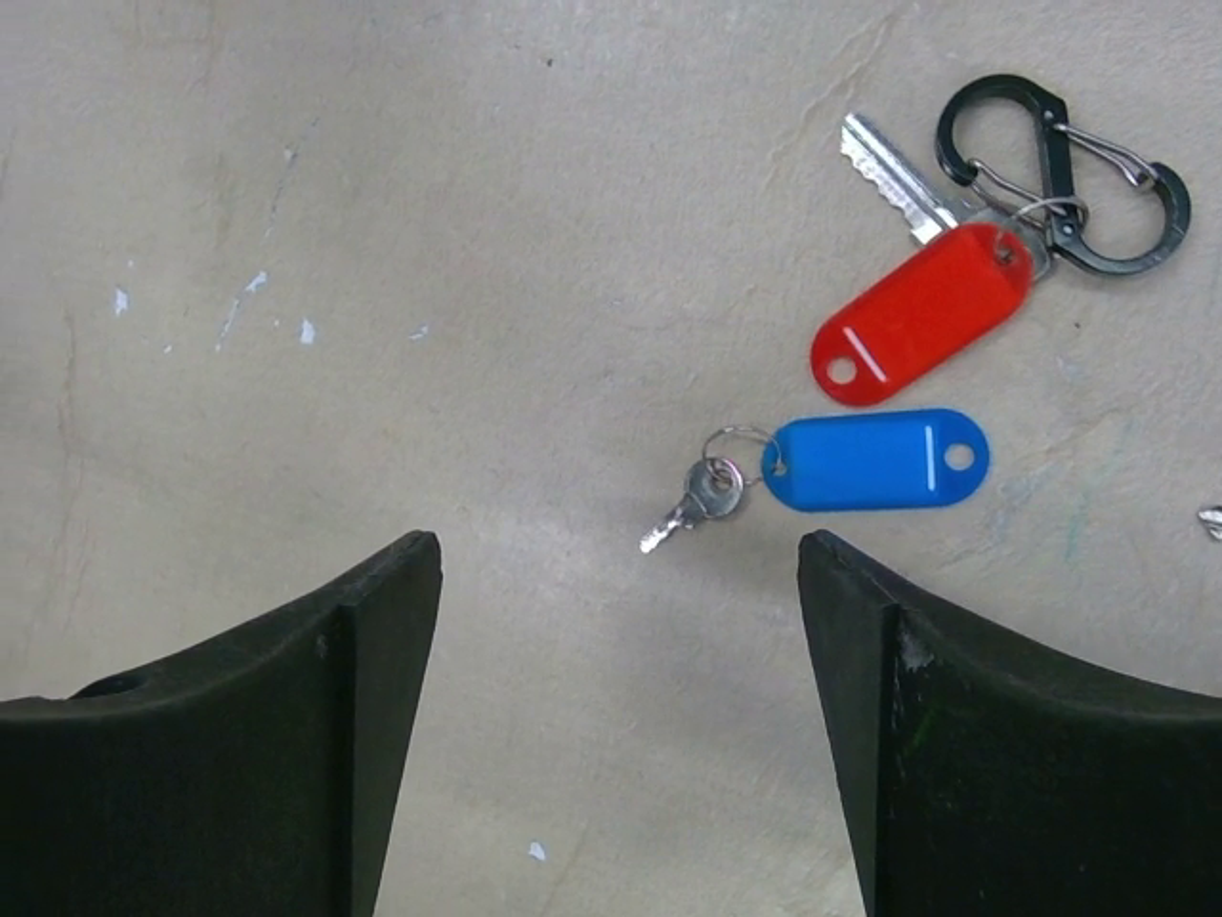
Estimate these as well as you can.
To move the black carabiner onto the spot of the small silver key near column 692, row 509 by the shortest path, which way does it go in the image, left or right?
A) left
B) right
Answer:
A)
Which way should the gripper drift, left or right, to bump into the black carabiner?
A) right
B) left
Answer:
A)
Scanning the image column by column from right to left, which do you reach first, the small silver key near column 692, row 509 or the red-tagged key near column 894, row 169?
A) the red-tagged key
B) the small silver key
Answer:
A)
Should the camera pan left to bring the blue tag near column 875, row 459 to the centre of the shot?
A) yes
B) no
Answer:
B)
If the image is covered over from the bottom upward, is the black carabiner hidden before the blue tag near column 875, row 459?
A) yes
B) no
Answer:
B)
